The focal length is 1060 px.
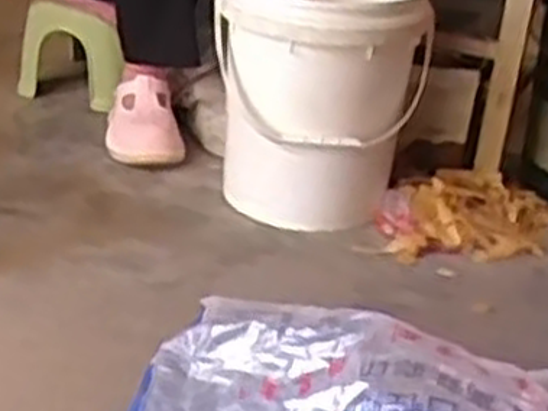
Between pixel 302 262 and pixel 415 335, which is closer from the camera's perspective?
pixel 415 335

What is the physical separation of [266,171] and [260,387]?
49.9cm

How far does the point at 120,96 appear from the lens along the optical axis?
67.81 inches

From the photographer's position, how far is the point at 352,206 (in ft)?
5.228

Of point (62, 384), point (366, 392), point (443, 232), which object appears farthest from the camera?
point (443, 232)

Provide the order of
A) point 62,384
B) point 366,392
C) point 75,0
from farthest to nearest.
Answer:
point 75,0 → point 62,384 → point 366,392

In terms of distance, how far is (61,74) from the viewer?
6.362 ft

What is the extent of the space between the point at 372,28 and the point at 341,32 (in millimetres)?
39

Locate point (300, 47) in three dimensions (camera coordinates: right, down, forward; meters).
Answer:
(0.033, -0.208, 1.401)

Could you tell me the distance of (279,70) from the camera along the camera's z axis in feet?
4.677

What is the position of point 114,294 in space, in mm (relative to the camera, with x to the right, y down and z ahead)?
(-201, 113, 1333)

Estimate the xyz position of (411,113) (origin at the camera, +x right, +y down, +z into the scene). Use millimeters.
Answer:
(212, -144, 1688)

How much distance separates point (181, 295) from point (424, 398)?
46.0 cm

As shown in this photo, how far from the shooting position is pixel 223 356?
3.675ft

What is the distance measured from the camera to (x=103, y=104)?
6.004ft

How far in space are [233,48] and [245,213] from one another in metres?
0.270

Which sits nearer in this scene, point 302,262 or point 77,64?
point 302,262

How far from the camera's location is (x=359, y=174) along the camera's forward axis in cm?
153.7

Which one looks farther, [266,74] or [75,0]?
[75,0]

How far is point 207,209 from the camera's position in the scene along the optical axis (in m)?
1.597

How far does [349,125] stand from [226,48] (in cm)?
20.0

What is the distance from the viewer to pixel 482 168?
1.754 m

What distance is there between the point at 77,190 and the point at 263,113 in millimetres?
347
